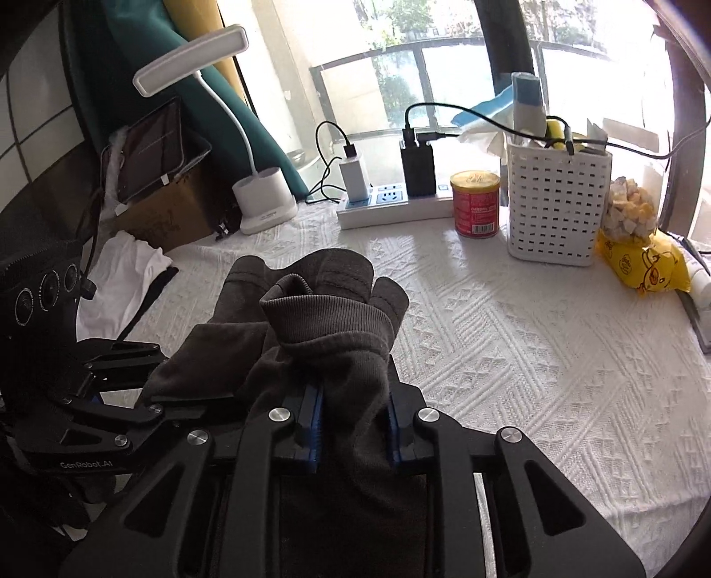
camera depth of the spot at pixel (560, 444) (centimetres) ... 11
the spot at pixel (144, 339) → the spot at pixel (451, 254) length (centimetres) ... 41
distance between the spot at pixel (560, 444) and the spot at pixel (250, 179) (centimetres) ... 54
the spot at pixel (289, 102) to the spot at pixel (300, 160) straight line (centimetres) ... 111
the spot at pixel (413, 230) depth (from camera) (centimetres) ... 32
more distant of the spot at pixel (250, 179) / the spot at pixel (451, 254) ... spot at pixel (250, 179)
